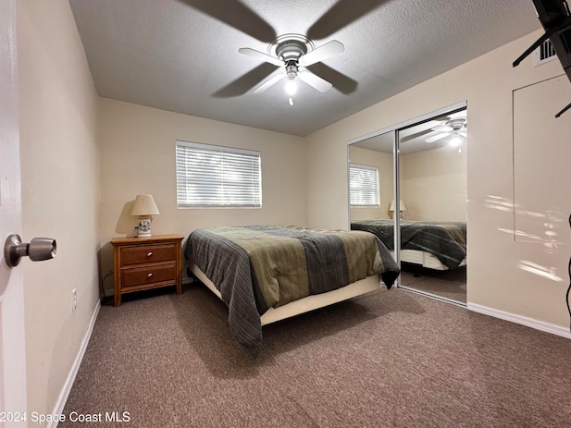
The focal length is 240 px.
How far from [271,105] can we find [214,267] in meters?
2.21

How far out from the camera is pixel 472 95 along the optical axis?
236 cm

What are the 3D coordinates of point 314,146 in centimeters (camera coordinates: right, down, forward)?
(52, -122, 438)

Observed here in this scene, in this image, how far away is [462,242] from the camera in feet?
8.28

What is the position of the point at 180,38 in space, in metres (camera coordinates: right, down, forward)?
(-0.85, -1.42, 1.96)

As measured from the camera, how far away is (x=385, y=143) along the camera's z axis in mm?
3249

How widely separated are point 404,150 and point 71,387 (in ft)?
12.1

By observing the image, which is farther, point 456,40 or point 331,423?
point 456,40

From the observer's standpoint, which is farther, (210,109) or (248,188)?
(248,188)

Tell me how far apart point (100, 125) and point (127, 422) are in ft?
10.1

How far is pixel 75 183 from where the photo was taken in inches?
65.7

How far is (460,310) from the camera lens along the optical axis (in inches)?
93.1

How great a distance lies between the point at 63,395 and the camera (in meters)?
1.23

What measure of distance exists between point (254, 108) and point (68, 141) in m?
2.20

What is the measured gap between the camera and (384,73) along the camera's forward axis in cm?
253

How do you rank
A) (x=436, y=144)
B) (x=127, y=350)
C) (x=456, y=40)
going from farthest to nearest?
(x=436, y=144) → (x=456, y=40) → (x=127, y=350)

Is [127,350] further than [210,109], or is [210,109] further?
[210,109]

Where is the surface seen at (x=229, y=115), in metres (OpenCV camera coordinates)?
(-0.81, -1.41, 3.46)

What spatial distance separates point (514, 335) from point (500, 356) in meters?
0.45

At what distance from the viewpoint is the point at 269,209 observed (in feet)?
13.6

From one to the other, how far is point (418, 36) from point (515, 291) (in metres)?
2.32

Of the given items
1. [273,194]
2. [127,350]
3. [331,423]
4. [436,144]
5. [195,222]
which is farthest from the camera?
[273,194]

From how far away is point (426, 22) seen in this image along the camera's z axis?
73.4 inches
